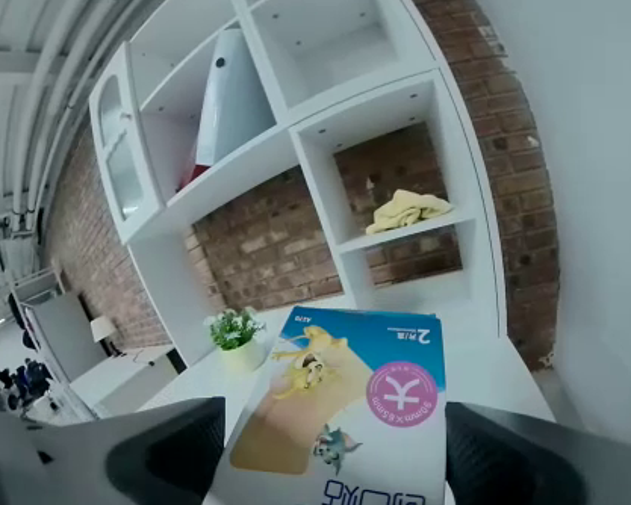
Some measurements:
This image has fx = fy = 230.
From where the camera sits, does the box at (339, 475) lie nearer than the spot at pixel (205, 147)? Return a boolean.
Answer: True
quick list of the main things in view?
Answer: printed box, gripper, white shelving, potted plant, yellow cloth, binder, lamp, brick wall
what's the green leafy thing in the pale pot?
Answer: It's a small potted plant.
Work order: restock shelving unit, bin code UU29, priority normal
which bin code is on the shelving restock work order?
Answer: The bin code is UU29.
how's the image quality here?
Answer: wide-angle distortion, a bit soft, evenly lit
